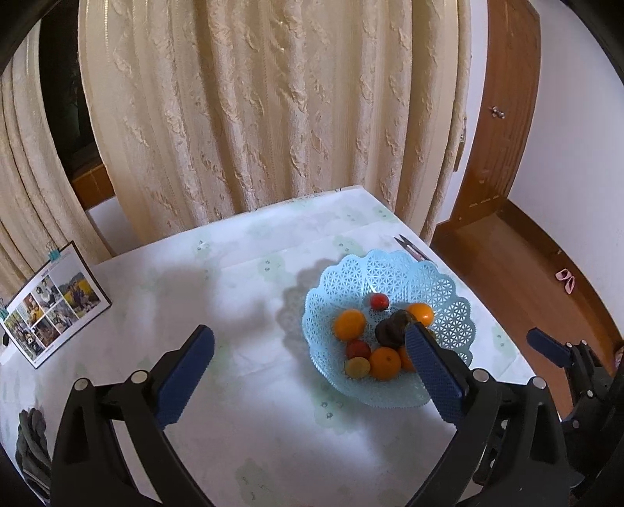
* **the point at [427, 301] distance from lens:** 30.8 cm
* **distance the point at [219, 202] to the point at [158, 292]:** 43.0 cm
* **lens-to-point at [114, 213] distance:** 56.6 cm
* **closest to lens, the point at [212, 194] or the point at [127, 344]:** The point at [127, 344]
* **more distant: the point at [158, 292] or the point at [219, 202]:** The point at [219, 202]
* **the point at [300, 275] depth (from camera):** 37.5 cm
